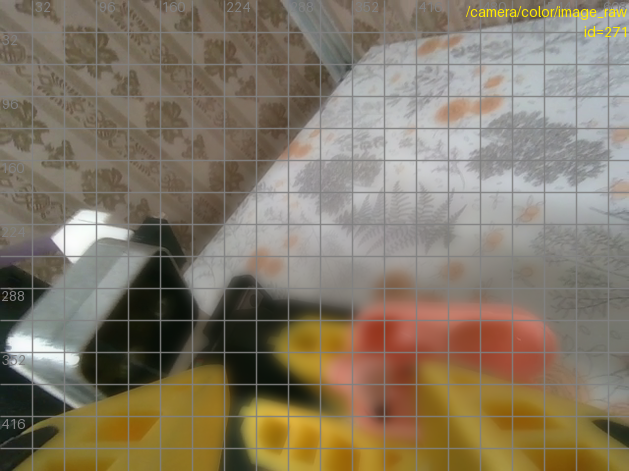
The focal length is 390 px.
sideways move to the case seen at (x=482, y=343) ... 4.8 cm to the right
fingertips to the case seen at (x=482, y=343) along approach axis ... 2.0 cm
